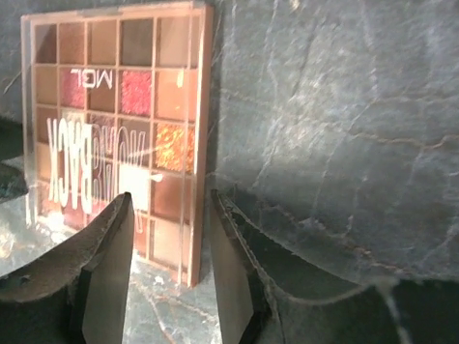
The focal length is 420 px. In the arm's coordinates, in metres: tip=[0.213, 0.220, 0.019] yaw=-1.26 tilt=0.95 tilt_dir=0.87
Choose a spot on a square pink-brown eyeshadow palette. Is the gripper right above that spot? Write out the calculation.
Square pink-brown eyeshadow palette: at (116, 116)
Spot straight below the gripper: (187, 197)
Error right in the picture ≈ -0.036 m
Error up in the picture ≈ 0.031 m
Picture right, in the arm's axes = (cos(yaw), sin(yaw)) = (cos(-1.26), sin(-1.26)) = (0.306, -0.952)
Picture up, in the arm's axes = (-sin(yaw), cos(yaw)) = (0.952, 0.306)
Move = error right * picture right + error up * picture up = -0.036 * (0.306, -0.952) + 0.031 * (0.952, 0.306) = (0.018, 0.044) m
New position = tip + move = (0.213, 0.220) + (0.018, 0.044) = (0.231, 0.264) m
Distance to move = sqrt(0.018^2 + 0.044^2) = 0.048 m
Lined up (within 0.02 m)? 0.048 >= 0.02, so no
